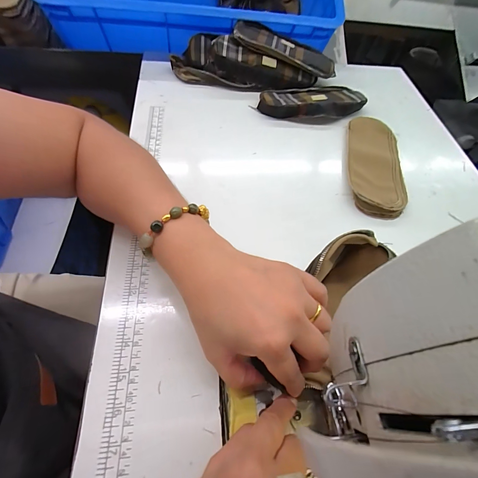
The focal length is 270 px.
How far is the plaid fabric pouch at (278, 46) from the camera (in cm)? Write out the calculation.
Edges: (234, 27), (335, 72)
Physical size: about 19.3 cm
Size in pixels = sqrt((335 - 234)^2 + (72 - 27)^2) = 111 px
Distance = focal length * physical size / size in pixels = 270 * 19.3 / 111 = 46.9 cm
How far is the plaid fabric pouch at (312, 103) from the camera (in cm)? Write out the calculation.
Edges: (256, 109), (367, 101)
Physical size: about 19.0 cm
Size in pixels = sqrt((367 - 256)^2 + (109 - 101)^2) = 111 px
Distance = focal length * physical size / size in pixels = 270 * 19.0 / 111 = 46.2 cm
